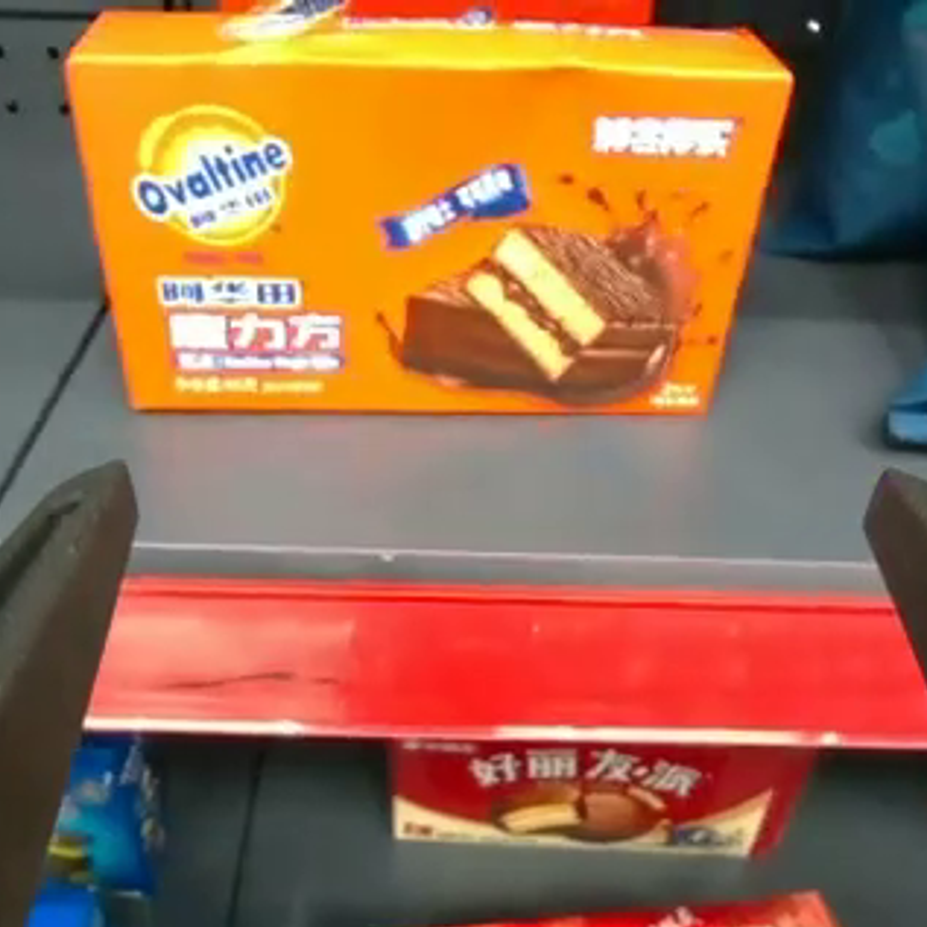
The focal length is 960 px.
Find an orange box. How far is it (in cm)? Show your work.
Location: (428, 206)
Opposite edges: (93, 209), (756, 219)
Size in the image = √((756 - 93)² + (219 - 209)²) = 663 px
True size ≈ 18.0 cm
Depth = focal length × true size / size in the image = 960 × 18.0 / 663 = 26.1 cm
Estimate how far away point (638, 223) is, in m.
0.27
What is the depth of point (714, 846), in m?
0.62
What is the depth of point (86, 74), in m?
0.22
